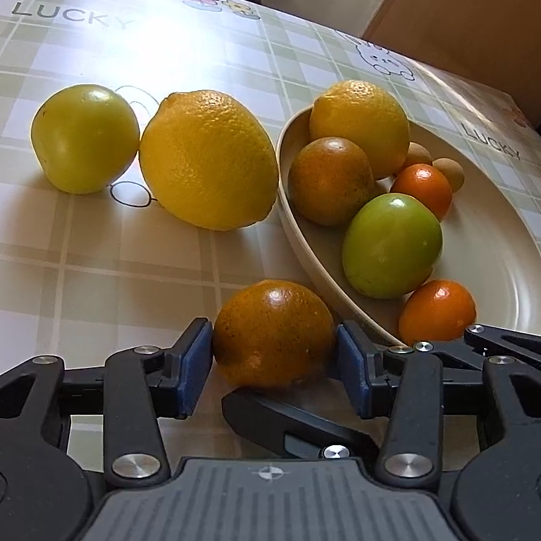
Q1. If the yellow-green fruit at [207, 156] and the orange at [437, 311] traded places in a tray, with the orange at [437, 311] moving to where the yellow-green fruit at [207, 156] is, which way in the image would the orange at [437, 311] move, right or left?
A1. left

Q2. Reading the photo as a north-up map, which of the green fruit at [392, 242] or the yellow-green fruit at [207, 156] would you reach first when walking in from its southern edge?
A2. the green fruit

Q3. Which way in the image would the orange at [437, 311] need to slide to cover the yellow-green fruit at [207, 156], left or right?
A3. left

